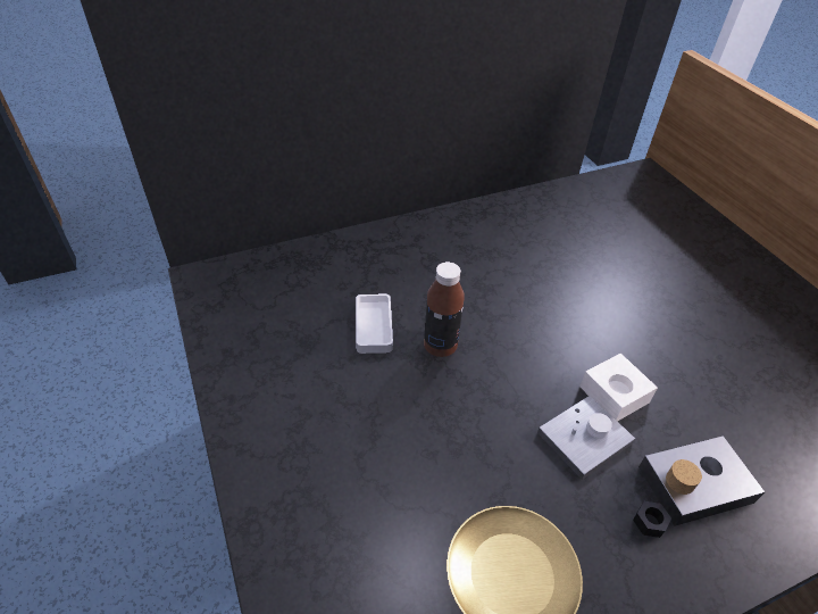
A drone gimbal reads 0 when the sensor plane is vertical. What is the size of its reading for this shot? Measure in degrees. 45 degrees
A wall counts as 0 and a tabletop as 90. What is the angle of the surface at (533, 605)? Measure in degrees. 90 degrees
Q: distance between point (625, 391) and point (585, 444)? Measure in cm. 10.0 cm
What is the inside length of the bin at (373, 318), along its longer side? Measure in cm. 9.4 cm
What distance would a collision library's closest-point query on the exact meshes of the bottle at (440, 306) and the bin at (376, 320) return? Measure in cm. 4.4 cm
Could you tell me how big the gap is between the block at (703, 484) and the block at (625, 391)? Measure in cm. 6.4 cm
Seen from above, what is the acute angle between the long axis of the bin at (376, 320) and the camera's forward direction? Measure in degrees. 6 degrees
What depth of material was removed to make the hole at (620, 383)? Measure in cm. 1.4 cm
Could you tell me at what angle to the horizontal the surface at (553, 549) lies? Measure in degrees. 25 degrees
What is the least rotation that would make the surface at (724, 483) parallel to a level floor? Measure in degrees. 0 degrees
